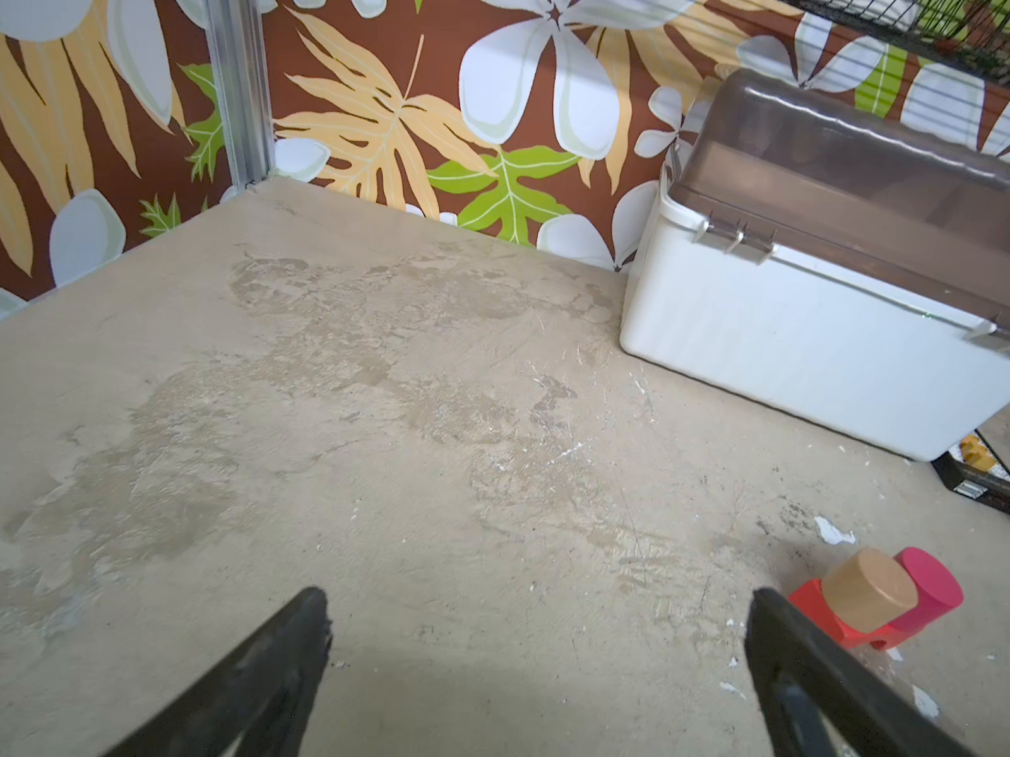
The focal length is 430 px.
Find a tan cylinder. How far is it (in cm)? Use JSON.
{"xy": [870, 592], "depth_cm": 20.8}
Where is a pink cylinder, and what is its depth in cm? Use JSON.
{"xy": [942, 597], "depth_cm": 21.1}
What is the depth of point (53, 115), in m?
0.319
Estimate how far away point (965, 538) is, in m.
0.341
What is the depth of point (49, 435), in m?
0.217
